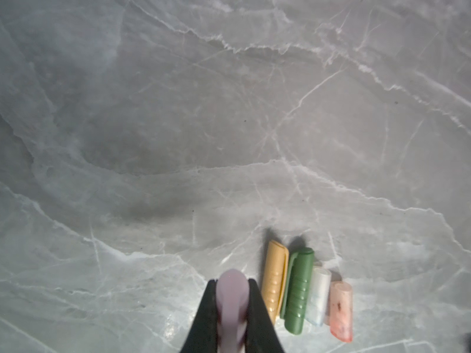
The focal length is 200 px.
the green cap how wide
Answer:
1.7 centimeters
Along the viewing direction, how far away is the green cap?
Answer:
14.4 centimeters
